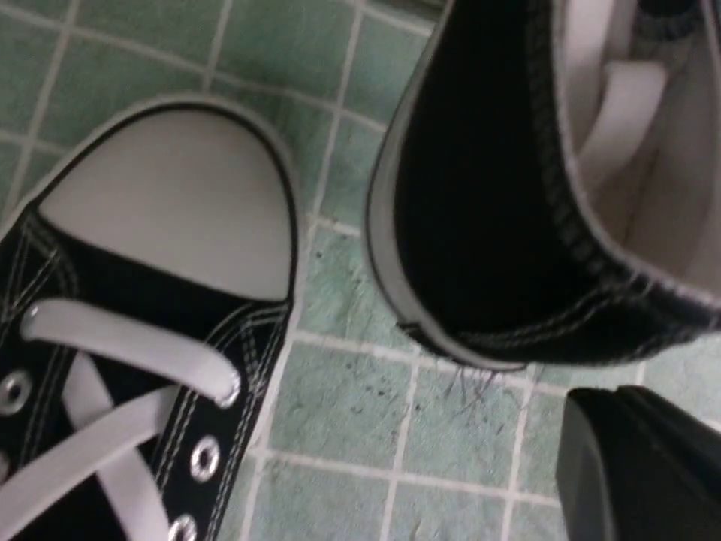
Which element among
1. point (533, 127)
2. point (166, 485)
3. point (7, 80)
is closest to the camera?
point (533, 127)

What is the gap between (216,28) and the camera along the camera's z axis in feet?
0.776

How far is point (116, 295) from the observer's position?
0.554 feet

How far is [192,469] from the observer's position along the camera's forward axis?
0.162 metres

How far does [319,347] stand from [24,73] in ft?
0.431

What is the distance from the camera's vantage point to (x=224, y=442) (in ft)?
0.568

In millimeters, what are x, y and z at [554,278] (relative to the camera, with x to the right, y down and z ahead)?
(32, 1, 116)

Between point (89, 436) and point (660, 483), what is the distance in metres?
0.118

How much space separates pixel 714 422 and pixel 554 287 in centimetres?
20.6

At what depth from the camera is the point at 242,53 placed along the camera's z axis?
238mm

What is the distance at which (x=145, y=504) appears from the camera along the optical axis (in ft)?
0.491

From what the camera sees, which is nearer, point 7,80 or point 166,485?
point 166,485

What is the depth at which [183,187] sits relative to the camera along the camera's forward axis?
181 millimetres

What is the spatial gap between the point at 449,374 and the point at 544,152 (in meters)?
0.146

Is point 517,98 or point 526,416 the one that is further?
point 526,416

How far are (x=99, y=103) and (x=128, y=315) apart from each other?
0.090m

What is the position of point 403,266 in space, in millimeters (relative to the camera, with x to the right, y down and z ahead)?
(9, -1, 149)

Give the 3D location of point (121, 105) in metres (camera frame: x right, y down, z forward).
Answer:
(-0.079, -0.055, 0.223)

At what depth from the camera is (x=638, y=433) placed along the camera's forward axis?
3.93 inches

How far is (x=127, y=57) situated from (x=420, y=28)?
109 mm

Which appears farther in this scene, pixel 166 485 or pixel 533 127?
pixel 166 485

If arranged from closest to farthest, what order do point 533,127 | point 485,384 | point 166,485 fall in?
1. point 533,127
2. point 166,485
3. point 485,384

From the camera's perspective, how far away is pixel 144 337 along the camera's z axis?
0.164 meters
